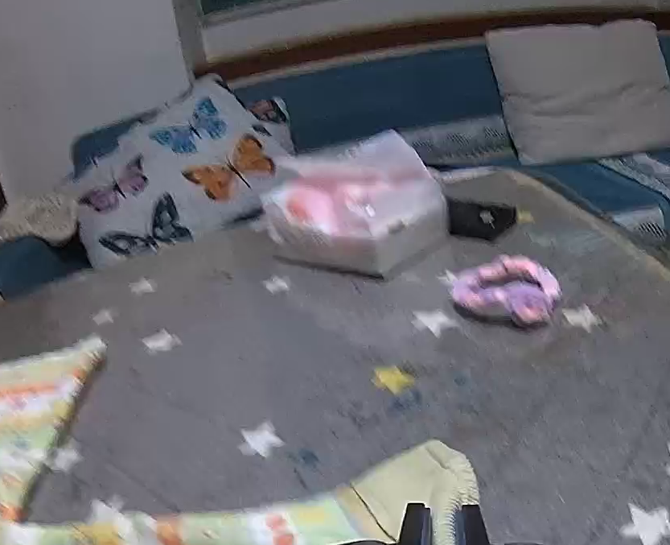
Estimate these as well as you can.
the grey pillow at (589, 88) depth (from camera): 170 centimetres
camera distance the spot at pixel (117, 15) minus the spot at pixel (585, 284): 145 centimetres
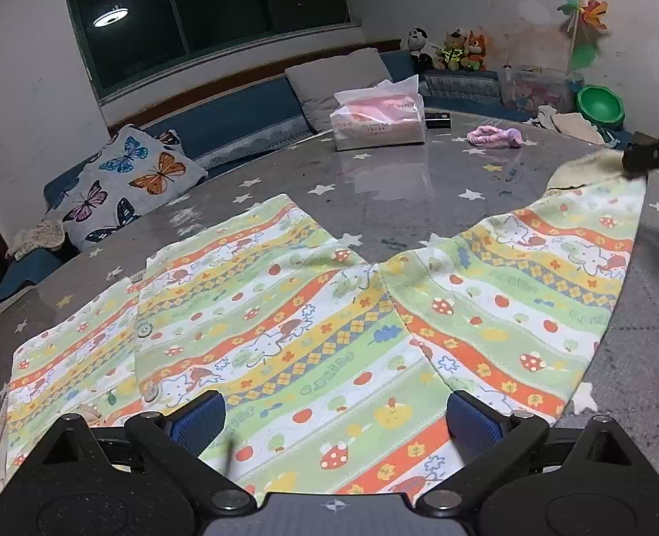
the spot at pixel (259, 104) depth (from camera): 175 centimetres
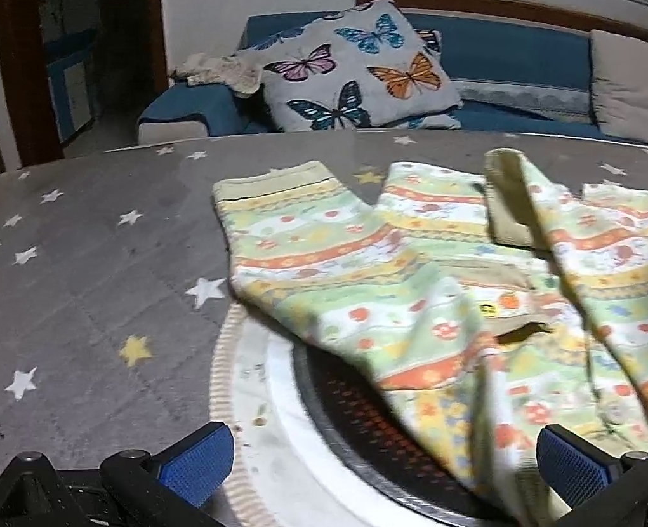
the grey star-print tabletop at (34, 261) depth (from camera): 33 centimetres
